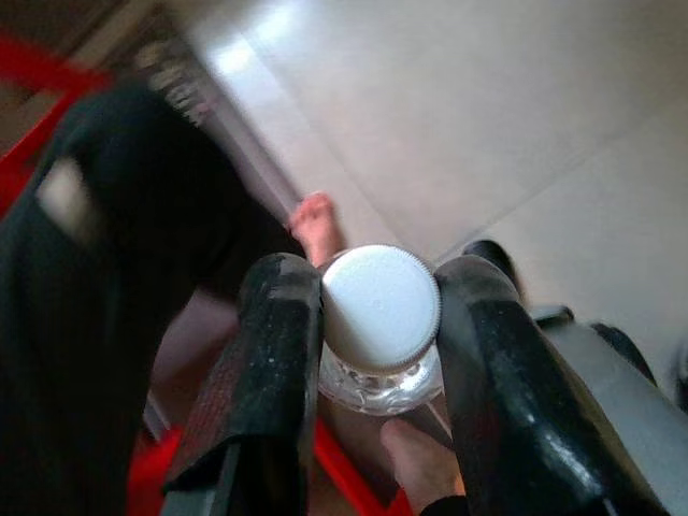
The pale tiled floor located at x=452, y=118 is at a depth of 64.7 cm.
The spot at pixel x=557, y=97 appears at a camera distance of 62.1 cm.
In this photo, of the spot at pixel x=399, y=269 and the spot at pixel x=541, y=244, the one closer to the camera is the spot at pixel x=399, y=269.
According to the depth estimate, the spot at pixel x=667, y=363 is 58.0 cm from the camera.
